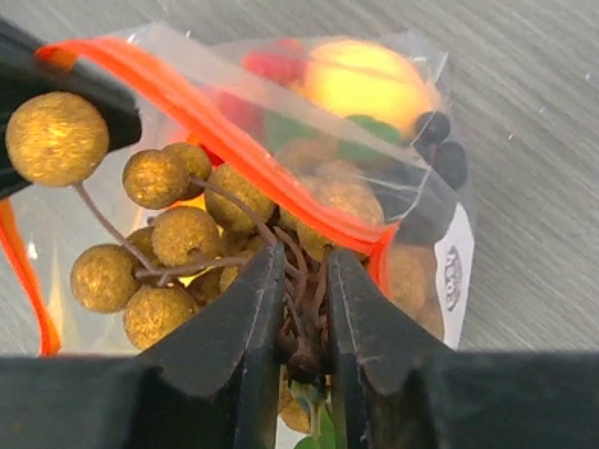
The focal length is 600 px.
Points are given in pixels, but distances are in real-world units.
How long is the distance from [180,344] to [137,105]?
138 millimetres

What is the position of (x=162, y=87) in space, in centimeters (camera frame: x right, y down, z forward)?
(-3.9, -3.9, 16.9)

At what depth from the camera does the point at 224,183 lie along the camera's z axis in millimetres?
188

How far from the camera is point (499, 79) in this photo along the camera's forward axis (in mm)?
380

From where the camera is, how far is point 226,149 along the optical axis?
0.17m

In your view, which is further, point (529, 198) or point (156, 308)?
point (529, 198)

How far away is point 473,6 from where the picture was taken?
38.9 cm

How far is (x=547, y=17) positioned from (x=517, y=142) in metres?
0.09

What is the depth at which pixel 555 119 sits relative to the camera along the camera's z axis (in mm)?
370

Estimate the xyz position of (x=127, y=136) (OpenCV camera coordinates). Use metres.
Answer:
(-0.059, -0.031, 0.207)

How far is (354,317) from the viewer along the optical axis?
3.81 inches

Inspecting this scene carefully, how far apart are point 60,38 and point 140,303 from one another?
338 mm

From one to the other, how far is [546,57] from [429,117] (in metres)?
0.09

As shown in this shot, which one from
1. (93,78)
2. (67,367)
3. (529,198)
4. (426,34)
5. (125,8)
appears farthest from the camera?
(125,8)

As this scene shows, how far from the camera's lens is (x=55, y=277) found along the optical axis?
1.353 feet

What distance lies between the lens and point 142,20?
0.43 meters

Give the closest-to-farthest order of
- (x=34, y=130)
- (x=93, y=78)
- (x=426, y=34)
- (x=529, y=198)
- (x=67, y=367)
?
(x=67, y=367) → (x=34, y=130) → (x=93, y=78) → (x=529, y=198) → (x=426, y=34)

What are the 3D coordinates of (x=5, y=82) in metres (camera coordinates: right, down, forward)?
(-0.083, -0.040, 0.167)

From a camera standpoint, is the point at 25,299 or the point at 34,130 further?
the point at 25,299

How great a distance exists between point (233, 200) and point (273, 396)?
82 mm

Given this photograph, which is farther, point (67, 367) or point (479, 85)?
point (479, 85)

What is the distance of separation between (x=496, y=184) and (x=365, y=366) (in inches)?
12.59

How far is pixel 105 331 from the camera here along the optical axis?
1.136 feet
